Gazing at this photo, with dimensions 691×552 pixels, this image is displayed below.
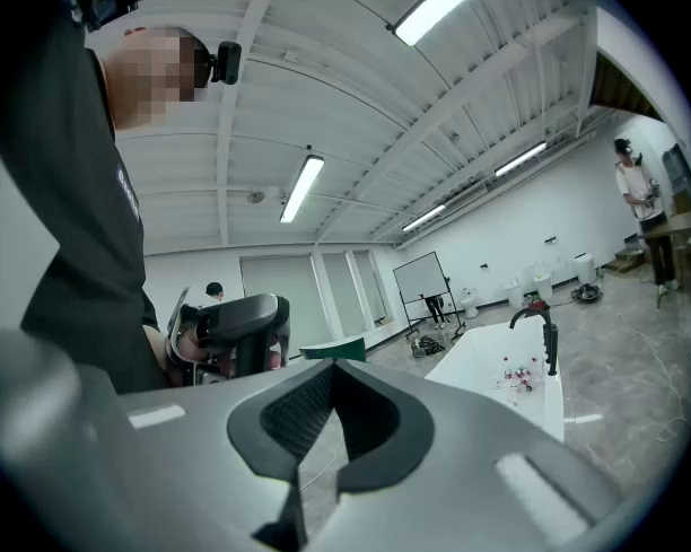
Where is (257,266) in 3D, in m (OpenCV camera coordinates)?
(-1.887, -0.196, 3.442)

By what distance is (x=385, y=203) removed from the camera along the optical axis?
3.58 m

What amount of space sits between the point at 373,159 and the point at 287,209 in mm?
1460

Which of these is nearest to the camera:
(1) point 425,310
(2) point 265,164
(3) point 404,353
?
(2) point 265,164

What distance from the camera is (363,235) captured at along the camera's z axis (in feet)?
16.19

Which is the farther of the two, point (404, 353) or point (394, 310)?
point (394, 310)

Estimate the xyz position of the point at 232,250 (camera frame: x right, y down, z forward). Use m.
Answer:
(-2.351, -0.541, 3.134)

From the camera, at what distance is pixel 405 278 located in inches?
170.61

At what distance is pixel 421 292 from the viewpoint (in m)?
4.03

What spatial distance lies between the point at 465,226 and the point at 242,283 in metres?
5.84

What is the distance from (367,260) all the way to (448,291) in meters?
2.56

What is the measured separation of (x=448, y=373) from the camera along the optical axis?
1080mm

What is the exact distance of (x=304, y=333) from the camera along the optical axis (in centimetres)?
358.0

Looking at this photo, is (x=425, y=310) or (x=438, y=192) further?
(x=425, y=310)

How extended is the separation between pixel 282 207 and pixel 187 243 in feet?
6.48

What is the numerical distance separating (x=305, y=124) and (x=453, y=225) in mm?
4761

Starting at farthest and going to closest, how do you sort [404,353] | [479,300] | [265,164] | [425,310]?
[425,310]
[479,300]
[404,353]
[265,164]

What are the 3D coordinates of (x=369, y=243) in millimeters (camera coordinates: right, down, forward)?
(772, -1042, 5359)

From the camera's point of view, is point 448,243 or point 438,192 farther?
point 448,243

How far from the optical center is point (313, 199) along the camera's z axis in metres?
2.77

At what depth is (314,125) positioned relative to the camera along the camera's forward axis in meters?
1.49

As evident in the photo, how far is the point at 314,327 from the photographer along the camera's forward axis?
374.2cm

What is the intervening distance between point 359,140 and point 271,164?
3.776 ft
